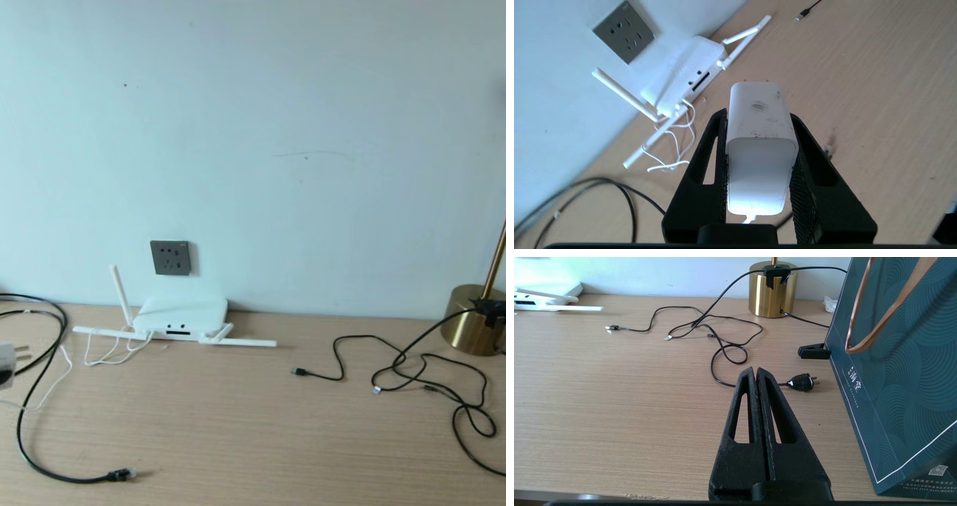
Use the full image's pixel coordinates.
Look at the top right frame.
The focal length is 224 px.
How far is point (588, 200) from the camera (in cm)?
46.6
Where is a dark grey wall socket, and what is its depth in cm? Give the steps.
Position in the image: (624, 31)
Endpoints: (609, 47), (641, 18)
Span in pixels = √((641 − 609)² + (47 − 18)²) = 43 px
Real span ≈ 8.4 cm
Distance from the camera = focal length × real span / span in pixels = 224 × 8.4 / 43 = 43.8 cm
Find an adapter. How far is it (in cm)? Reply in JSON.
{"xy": [758, 138], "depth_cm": 8.4}
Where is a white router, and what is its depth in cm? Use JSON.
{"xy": [683, 74], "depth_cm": 48.6}
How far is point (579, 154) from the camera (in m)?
0.49
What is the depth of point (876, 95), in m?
0.34
